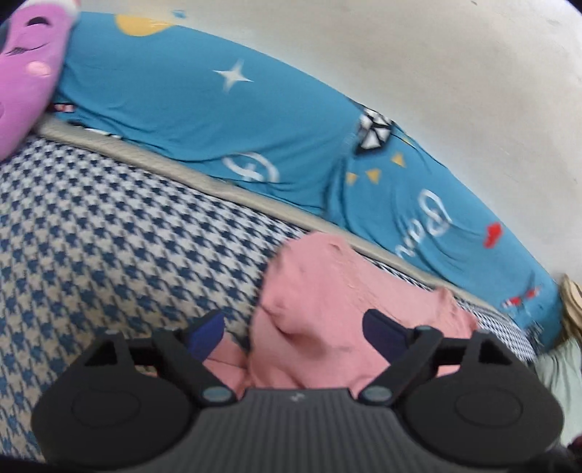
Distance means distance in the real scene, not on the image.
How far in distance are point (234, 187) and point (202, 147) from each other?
68mm

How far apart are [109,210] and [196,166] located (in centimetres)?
13.1

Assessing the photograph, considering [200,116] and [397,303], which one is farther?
[397,303]

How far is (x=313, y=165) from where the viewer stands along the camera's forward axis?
1.108ft

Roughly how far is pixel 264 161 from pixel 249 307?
0.187m

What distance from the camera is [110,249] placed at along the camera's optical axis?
0.673ft

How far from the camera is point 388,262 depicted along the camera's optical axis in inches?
15.55

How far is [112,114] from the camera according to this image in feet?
0.885

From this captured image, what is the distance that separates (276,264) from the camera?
0.273 metres

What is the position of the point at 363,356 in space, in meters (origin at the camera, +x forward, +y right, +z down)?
(0.263, 0.070, 0.112)

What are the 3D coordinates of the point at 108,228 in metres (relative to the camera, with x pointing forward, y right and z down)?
(0.215, -0.181, -0.021)

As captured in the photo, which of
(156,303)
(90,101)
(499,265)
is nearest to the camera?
(156,303)

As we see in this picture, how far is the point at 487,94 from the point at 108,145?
0.597m

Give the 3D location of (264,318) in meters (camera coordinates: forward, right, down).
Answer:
(0.233, -0.029, 0.060)

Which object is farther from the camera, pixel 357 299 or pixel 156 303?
pixel 357 299

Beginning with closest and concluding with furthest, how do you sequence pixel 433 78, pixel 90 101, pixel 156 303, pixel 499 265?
pixel 156 303, pixel 90 101, pixel 433 78, pixel 499 265

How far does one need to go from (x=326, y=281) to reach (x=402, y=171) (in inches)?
7.70

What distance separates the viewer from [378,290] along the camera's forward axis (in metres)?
0.341

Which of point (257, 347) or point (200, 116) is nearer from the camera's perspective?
point (257, 347)

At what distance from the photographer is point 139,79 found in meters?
0.254

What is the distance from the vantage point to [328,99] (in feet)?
1.012

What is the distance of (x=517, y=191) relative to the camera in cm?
44.8

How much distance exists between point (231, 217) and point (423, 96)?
0.355 m
